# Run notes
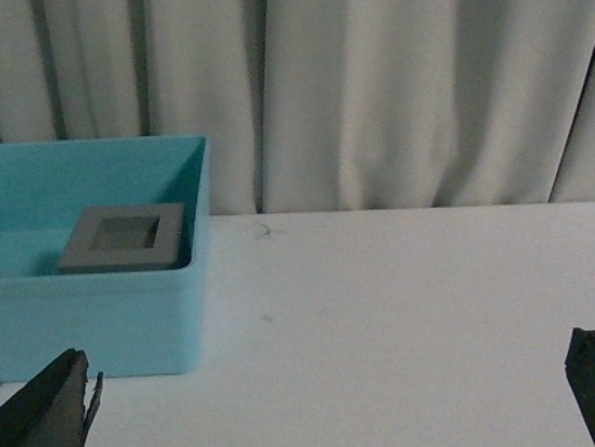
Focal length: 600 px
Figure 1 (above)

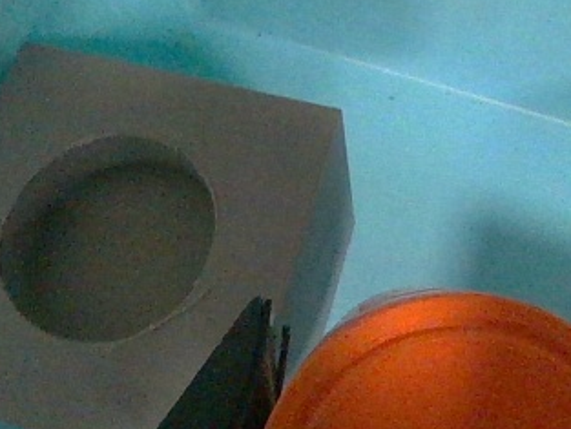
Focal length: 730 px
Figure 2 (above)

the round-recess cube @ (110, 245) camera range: 179 millimeters.
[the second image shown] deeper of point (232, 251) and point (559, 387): Point (232, 251).
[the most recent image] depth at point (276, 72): 274 millimeters.
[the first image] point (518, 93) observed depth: 600 millimeters.
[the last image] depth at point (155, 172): 186 millimeters.
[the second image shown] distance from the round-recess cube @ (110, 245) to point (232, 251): 32 millimeters.
